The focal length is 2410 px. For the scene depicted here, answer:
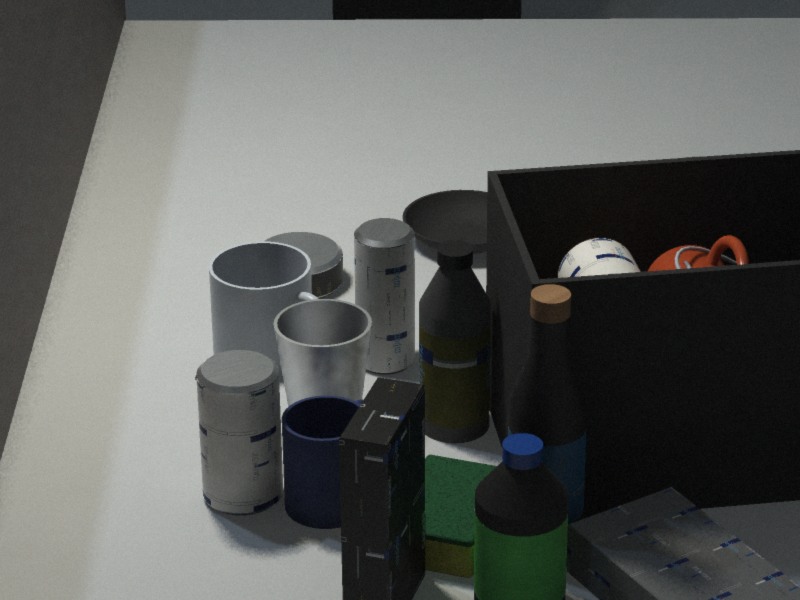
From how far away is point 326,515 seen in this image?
1938mm

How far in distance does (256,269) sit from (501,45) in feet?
2.342

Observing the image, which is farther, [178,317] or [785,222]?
[178,317]

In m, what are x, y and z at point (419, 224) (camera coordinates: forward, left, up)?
(2.389, -0.019, 0.075)

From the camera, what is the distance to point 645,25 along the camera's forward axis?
112.74 inches

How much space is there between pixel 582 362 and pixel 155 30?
1.131 meters

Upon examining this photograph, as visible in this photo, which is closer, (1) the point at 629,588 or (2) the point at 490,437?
(1) the point at 629,588

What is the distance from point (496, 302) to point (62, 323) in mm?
453

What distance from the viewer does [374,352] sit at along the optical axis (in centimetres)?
214.3

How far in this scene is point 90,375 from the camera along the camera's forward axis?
216.0cm

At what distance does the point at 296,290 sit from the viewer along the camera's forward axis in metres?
2.129

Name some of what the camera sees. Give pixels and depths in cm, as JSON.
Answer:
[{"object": "bottle", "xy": [455, 348], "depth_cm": 201.1}, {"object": "bowl", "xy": [450, 218], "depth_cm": 241.1}]

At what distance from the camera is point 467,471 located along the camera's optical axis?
1952 mm

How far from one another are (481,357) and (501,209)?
0.139 metres

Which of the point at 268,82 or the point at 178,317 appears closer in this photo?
the point at 178,317

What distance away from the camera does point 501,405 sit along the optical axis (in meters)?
2.034

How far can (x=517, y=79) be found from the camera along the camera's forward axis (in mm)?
2727

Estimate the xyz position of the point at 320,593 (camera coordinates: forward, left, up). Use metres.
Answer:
(1.867, 0.061, -0.227)
